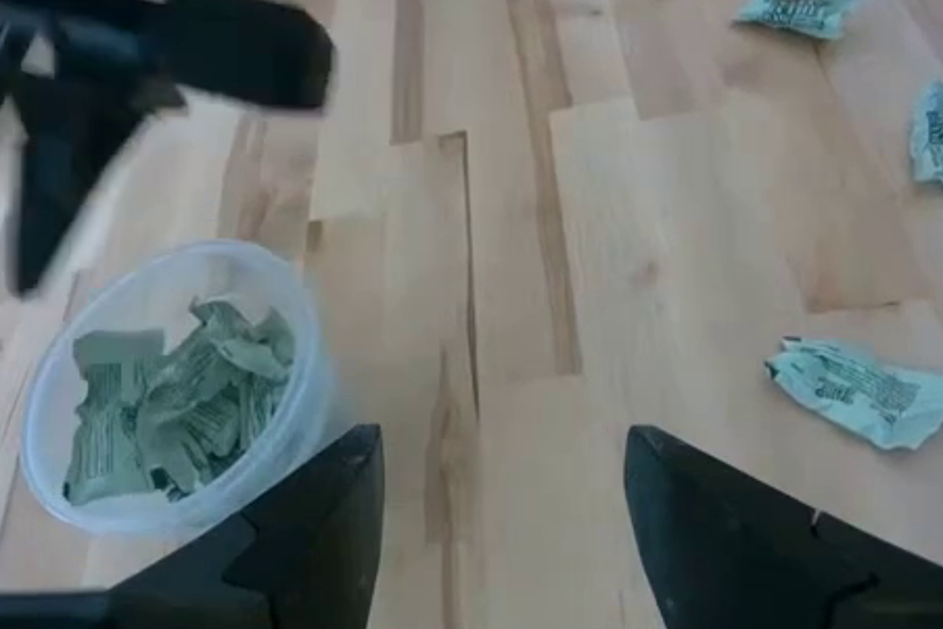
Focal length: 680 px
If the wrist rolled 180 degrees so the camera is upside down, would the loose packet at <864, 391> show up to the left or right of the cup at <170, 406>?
Left
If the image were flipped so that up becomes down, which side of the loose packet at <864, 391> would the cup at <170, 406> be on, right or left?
Left
